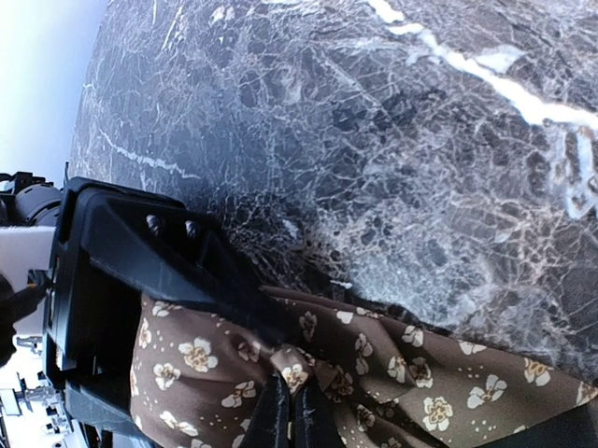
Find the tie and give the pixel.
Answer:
[392,392]

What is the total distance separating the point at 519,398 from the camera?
0.06 meters

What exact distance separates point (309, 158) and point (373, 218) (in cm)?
3.3

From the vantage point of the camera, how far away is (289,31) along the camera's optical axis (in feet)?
0.39

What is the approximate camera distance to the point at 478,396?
0.227 feet

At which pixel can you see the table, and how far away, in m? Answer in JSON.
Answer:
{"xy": [374, 140], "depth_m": 0.095}

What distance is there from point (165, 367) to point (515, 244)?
104 millimetres

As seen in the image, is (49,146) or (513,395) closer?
(513,395)

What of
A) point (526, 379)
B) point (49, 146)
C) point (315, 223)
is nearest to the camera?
point (526, 379)

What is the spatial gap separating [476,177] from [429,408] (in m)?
0.07

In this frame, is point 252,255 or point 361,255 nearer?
point 361,255

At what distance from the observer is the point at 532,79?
0.06m

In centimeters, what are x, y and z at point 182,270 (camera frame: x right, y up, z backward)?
(-3.2, -1.4, -9.1)

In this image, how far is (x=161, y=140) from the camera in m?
0.20

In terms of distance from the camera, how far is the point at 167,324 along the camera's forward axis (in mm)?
89

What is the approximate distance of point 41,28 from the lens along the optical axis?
0.40 m

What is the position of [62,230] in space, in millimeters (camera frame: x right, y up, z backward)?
(-89, -2, -103)

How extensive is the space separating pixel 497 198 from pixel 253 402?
0.09m

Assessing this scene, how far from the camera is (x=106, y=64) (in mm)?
350
